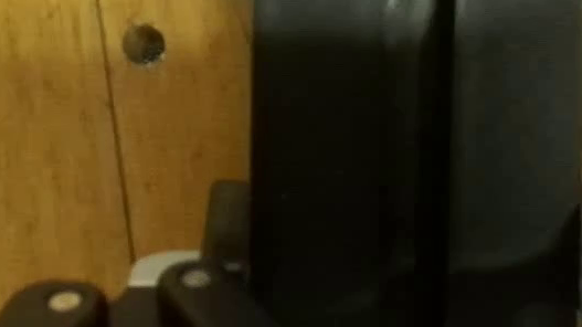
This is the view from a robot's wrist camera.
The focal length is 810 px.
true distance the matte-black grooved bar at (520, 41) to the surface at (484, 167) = 2.4 cm
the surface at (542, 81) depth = 15.3 cm
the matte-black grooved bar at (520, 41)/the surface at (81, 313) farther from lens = The matte-black grooved bar at (520, 41)
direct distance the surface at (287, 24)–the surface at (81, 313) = 6.6 cm
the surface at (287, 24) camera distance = 14.9 cm
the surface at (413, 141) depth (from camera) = 15.8 cm
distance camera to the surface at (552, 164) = 15.4 cm
